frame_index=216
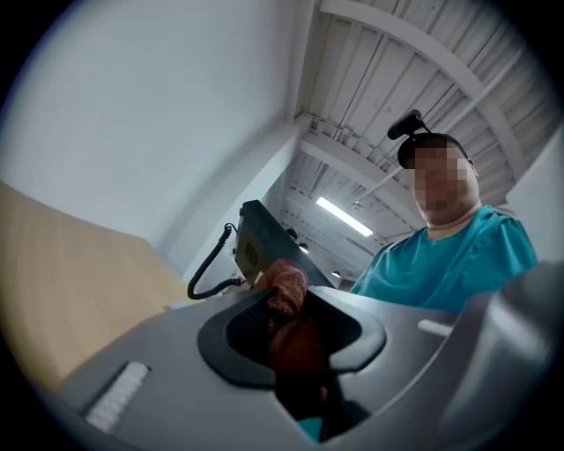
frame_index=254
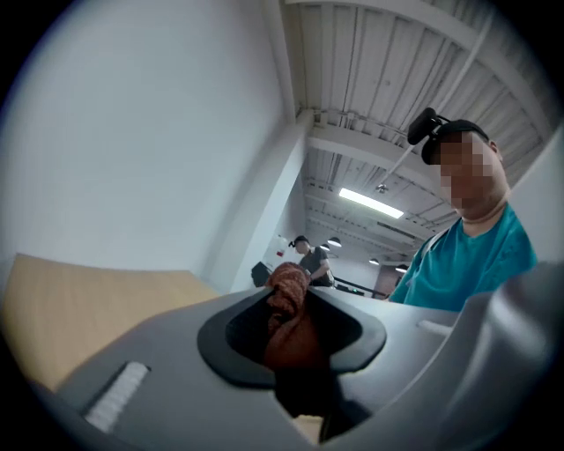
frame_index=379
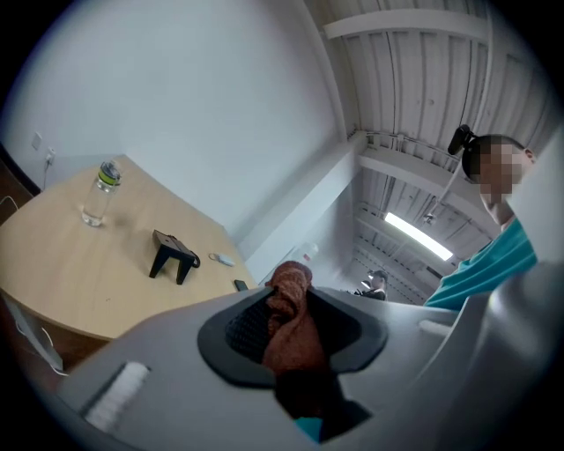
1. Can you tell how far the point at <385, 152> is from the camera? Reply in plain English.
1.36 metres, roughly.
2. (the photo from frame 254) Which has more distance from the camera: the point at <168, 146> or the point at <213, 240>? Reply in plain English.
The point at <213, 240>.
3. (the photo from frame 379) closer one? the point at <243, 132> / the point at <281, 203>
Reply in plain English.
The point at <243, 132> is closer.
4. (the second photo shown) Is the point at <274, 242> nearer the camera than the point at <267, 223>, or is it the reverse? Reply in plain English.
The point at <267, 223>, it seems.
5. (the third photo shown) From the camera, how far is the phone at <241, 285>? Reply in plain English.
It's roughly 0.58 metres from the lens.
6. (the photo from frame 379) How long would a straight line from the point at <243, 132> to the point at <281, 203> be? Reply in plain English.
The distance is about 0.78 metres.
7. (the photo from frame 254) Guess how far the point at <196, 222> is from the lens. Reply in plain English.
Looks like 0.78 metres.
